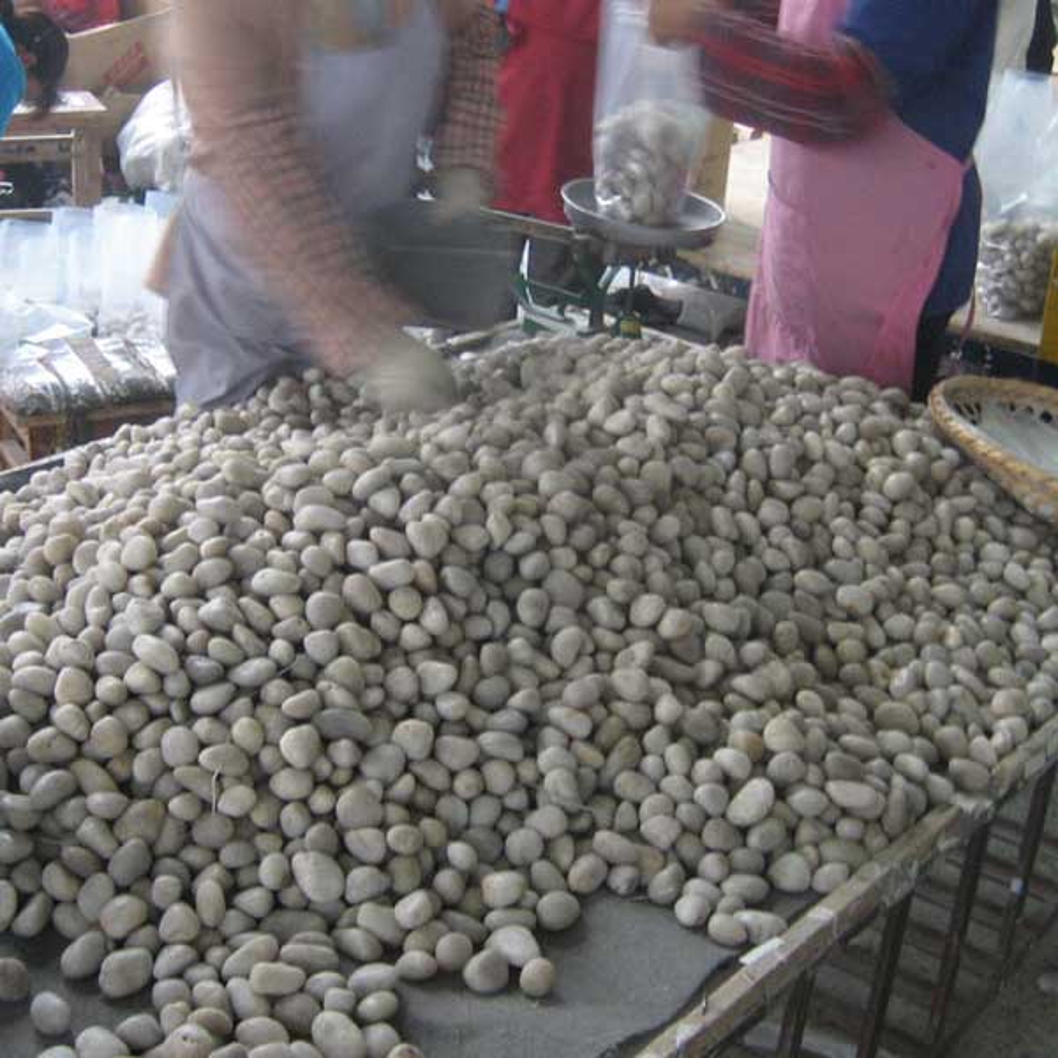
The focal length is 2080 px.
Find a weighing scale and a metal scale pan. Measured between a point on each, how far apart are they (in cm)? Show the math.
Weighing scale: pixel (614, 263), depth ≈ 363.6 cm
Metal scale pan: pixel (642, 235), depth ≈ 352.4 cm
Difference in the image plane ≈ 5.5 cm
Depth difference = 363.6 - 352.4 = 11.2 cm
Straight-line distance = sqrt(difference in the image plane^2 + depth difference^2) = sqrt(5.5^2 + 11.2^2) = 12.5 cm
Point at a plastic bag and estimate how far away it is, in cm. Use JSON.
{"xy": [156, 141], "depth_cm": 471.9}
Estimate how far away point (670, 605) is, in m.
2.481
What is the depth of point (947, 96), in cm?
289.0
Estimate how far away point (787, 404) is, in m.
2.798
